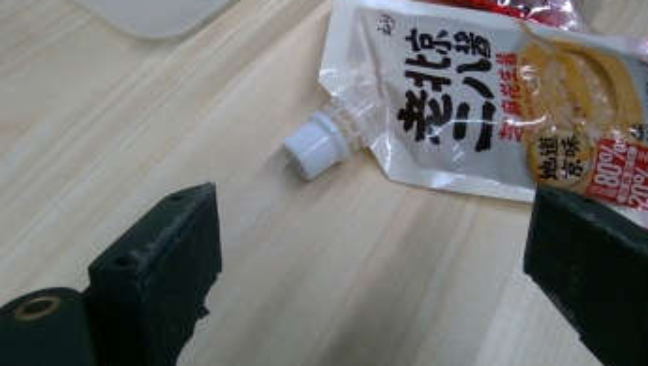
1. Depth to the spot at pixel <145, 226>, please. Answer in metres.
0.08
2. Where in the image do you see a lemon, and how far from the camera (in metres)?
No lemon in this image
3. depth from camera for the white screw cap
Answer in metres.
0.14
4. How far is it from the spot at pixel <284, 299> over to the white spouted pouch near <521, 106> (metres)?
0.11
